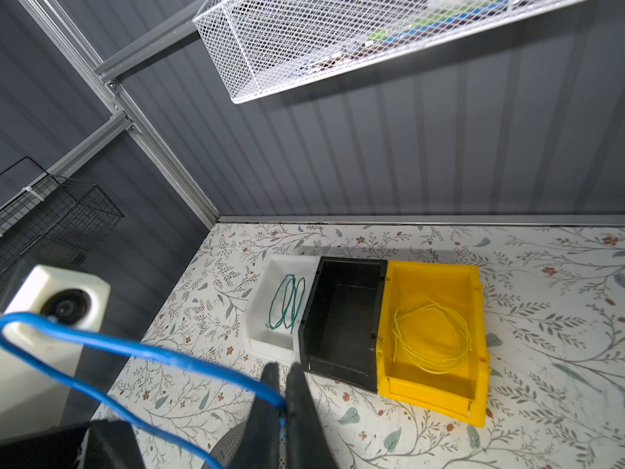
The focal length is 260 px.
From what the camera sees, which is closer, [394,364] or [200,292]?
[394,364]

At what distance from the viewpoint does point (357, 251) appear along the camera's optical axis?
0.58 m

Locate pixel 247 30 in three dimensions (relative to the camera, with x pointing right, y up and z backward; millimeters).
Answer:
(-79, 231, -305)

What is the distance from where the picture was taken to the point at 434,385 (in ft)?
1.28

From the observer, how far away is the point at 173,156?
2.391 feet

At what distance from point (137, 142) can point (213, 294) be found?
0.44 m

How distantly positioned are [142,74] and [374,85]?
50.9 centimetres

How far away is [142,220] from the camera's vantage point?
2.245 feet

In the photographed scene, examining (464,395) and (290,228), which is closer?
(464,395)

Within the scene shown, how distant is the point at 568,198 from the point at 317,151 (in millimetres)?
439

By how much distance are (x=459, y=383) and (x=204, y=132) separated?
0.68 m

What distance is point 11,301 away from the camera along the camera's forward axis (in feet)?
0.38

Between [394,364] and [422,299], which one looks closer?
[394,364]

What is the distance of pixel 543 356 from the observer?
1.249 feet

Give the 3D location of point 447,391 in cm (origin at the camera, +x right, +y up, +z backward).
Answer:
(17.9, -19.8, -38.0)

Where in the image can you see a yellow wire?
[432, 332]

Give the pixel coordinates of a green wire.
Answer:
(286, 300)

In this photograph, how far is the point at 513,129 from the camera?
42.8 cm

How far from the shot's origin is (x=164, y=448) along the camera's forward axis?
0.46 metres
